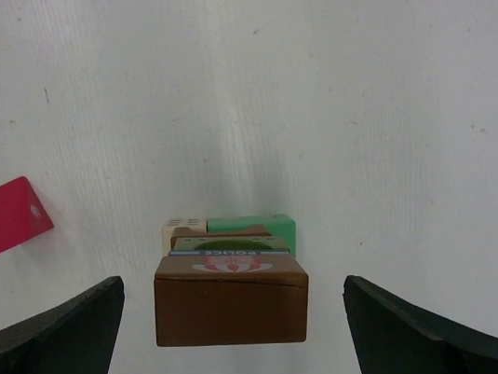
Distance from the claw tips to the brown block at (232, 308) is estimated at 1.7 cm.
